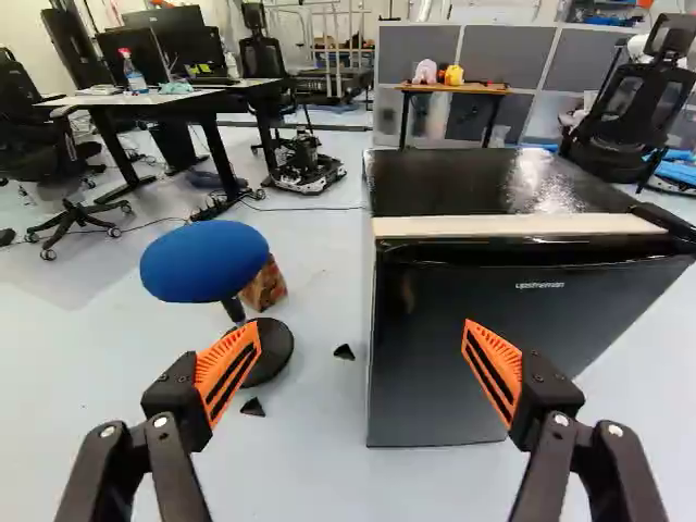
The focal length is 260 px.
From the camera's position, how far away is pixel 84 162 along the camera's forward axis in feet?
5.174

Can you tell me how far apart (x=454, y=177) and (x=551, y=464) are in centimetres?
48.2

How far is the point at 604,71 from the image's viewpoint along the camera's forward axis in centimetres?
233.6

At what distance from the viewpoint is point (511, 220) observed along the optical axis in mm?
370

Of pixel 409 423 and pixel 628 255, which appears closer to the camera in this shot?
pixel 628 255

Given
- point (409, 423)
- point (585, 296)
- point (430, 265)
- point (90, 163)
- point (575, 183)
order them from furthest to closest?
point (90, 163)
point (409, 423)
point (575, 183)
point (585, 296)
point (430, 265)

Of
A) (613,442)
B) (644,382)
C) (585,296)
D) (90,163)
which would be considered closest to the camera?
(613,442)

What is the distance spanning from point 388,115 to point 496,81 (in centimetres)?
114.9

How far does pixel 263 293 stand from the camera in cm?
118.8

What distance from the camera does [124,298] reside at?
4.312ft

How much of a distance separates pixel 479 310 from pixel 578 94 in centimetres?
339.7

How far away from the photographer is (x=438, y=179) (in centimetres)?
48.0

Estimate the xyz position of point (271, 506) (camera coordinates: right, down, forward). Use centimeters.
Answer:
(-24.3, 65.1, 70.8)

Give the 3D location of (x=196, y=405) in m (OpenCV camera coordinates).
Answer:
(-0.072, 0.059, 0.114)

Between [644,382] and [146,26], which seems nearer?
[644,382]

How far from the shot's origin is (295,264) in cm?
151.9

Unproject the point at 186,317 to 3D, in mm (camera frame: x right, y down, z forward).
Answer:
(-816, 215, 1221)

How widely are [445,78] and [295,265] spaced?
92.18 inches

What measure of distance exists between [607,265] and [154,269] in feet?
2.736

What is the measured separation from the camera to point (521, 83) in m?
2.518

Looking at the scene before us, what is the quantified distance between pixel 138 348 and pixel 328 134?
3.583m

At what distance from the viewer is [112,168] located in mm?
2741

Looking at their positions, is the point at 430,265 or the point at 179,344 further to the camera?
the point at 179,344
